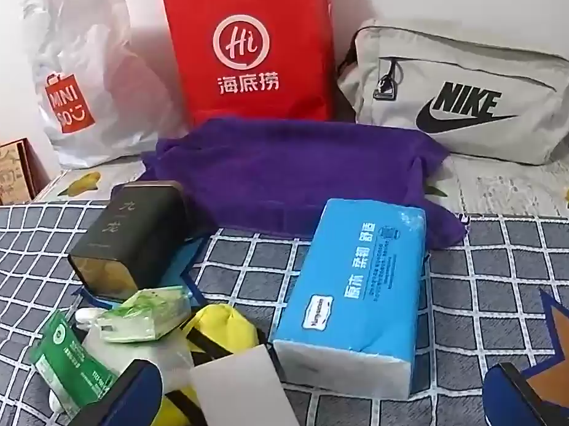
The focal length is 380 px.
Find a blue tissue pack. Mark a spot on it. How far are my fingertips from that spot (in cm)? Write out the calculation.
Where the fingertips would meet: at (325, 359), depth ~ 12.9 cm
Blue tissue pack: at (346, 331), depth ~ 22.9 cm
Forward = object depth - fingertip depth = 22.9 - 12.9 = 10.0 cm
Right of the fingertips ~ 1.4 cm
Down from the fingertips ~ 1.0 cm
Straight-line distance = sqrt(forward**2 + right**2 + down**2) = sqrt(10.0**2 + 1.4**2 + 1.0**2) = 10.1 cm
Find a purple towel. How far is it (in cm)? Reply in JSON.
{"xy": [268, 176], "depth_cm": 46.6}
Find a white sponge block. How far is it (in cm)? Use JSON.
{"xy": [244, 404], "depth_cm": 20.9}
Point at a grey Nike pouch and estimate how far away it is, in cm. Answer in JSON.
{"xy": [483, 99], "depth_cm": 44.6}
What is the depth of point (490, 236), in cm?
35.6
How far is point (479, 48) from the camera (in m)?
0.437
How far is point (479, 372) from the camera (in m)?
0.255
